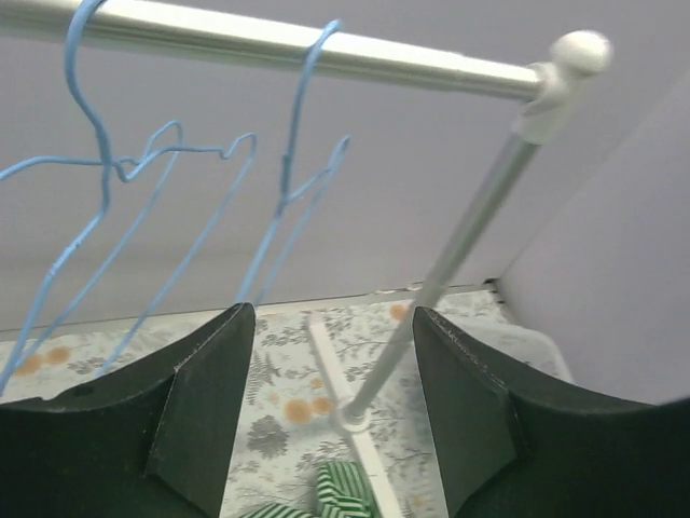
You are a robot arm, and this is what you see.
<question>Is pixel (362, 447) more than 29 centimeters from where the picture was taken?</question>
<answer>Yes.</answer>
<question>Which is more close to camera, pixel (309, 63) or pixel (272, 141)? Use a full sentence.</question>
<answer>Of the two, pixel (309, 63) and pixel (272, 141), the one nearest the camera is pixel (309, 63).</answer>
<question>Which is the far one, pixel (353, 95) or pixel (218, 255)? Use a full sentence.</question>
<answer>Between pixel (353, 95) and pixel (218, 255), the object deeper in the scene is pixel (218, 255).</answer>
